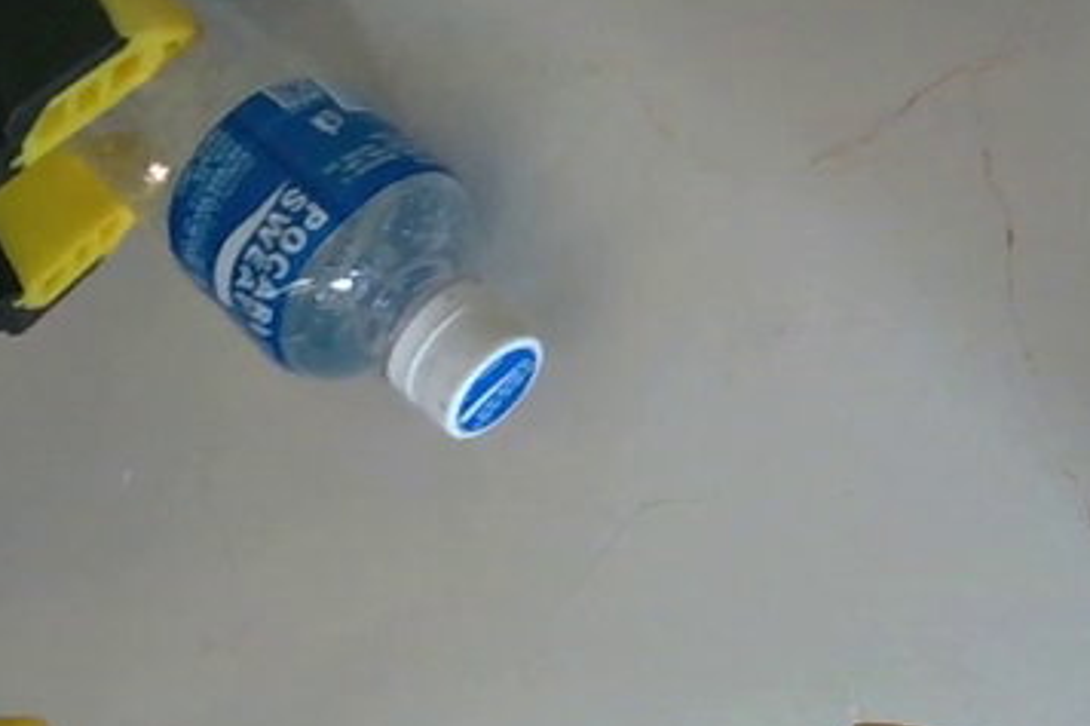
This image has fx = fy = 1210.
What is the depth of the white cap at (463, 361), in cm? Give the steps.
True span ≈ 3.0 cm
Endpoints: (420, 410), (508, 312)
Apparent span = sqrt((508 - 420)^2 + (410 - 312)^2) = 132 px
Depth = focal length * true span / apparent span = 1210 * 3.0 / 132 = 27.5 cm
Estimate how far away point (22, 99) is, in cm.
25.2
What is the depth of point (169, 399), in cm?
40.8
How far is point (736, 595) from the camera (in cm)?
27.8
